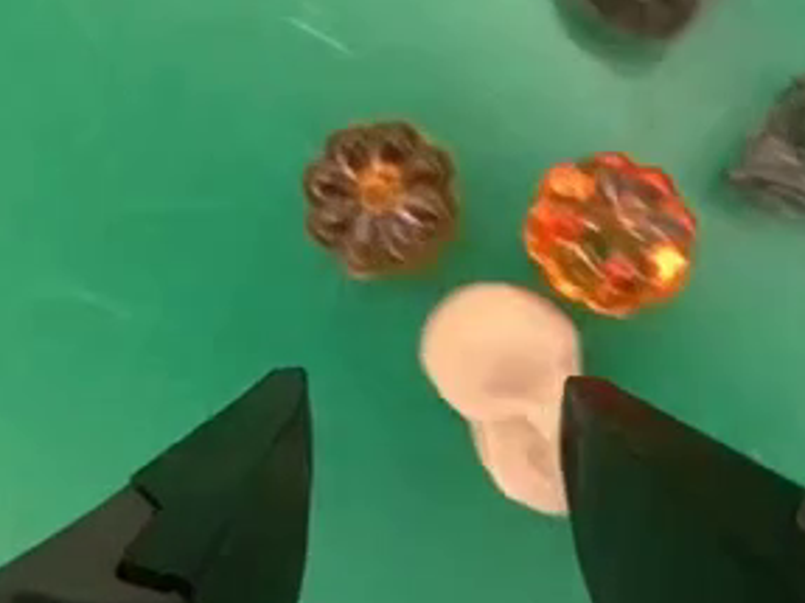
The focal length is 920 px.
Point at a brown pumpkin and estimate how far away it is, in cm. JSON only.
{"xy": [382, 194], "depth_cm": 11.8}
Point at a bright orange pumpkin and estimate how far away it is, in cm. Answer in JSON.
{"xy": [612, 231], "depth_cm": 11.2}
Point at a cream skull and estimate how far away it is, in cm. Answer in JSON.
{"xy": [503, 391], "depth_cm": 11.6}
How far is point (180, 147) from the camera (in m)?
0.128
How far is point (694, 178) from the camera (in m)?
0.118
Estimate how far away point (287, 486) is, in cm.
8.9
